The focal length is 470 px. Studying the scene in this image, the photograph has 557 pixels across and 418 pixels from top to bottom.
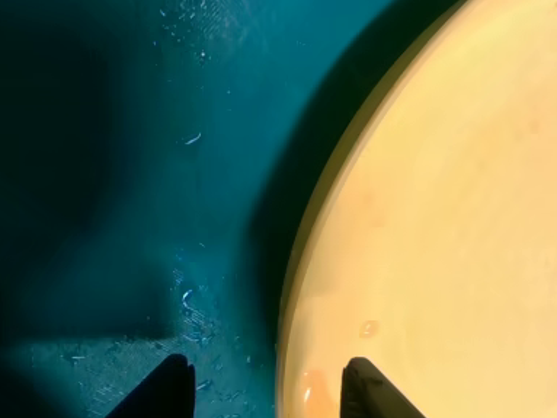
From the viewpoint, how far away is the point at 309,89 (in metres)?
0.097

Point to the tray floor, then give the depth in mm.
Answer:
(19, 121), 80 mm

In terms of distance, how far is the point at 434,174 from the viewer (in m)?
0.111

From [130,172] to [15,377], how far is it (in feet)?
0.158

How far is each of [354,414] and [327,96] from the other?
0.062 meters

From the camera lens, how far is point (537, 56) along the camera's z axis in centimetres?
11.2

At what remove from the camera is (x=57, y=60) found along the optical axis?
0.260ft

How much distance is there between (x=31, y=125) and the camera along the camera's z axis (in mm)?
81

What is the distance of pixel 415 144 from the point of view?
4.21 inches

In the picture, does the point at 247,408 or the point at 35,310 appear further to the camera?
the point at 247,408

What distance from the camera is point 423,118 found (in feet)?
0.347

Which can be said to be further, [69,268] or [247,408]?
[247,408]

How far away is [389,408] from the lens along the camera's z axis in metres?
0.071

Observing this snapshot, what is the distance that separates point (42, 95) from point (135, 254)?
34 millimetres

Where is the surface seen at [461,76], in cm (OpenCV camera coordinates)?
(4.1, -3.0, 10.7)

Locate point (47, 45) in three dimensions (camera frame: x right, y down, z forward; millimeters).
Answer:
(-39, -27, 78)

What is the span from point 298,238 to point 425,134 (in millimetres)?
37
